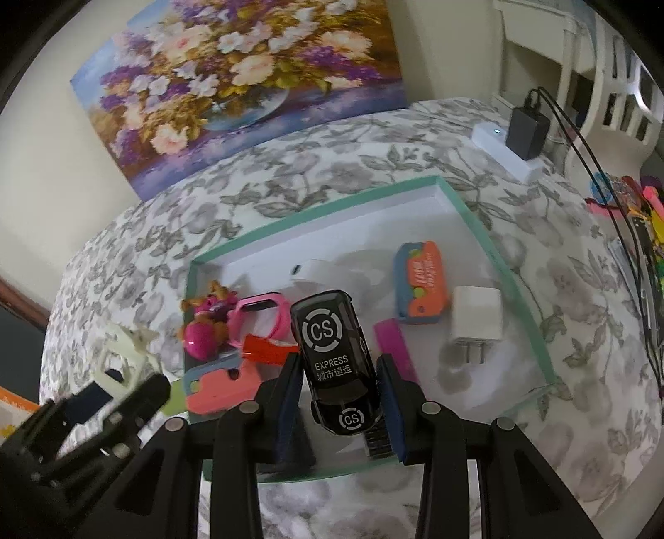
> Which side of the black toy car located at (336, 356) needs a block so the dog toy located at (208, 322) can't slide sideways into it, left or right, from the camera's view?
left
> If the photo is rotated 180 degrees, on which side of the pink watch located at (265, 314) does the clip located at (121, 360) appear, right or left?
right
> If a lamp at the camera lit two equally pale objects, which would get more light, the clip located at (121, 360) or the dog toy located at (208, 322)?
the clip
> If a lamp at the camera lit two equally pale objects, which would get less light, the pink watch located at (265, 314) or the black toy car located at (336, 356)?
the pink watch
